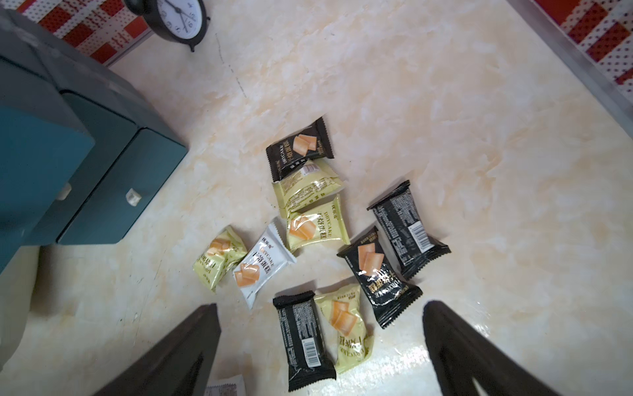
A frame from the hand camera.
From the look of it, the white packet at [269, 254] is 27 centimeters from the camera.
With the gripper as reference, the pale yellow-green packet at [225, 253] sits to the left.
The separation between the fingertips and the black packet at [418, 248] measures 16 centimeters.
The gap between the jaw tips and the small pale yellow packet at [337, 304] is about 15 centimeters.
The pale yellow-green packet at [225, 253] has a depth from the camera of 28 centimeters.
Relative to my fingers, the white packet at [269, 254] is on my left.
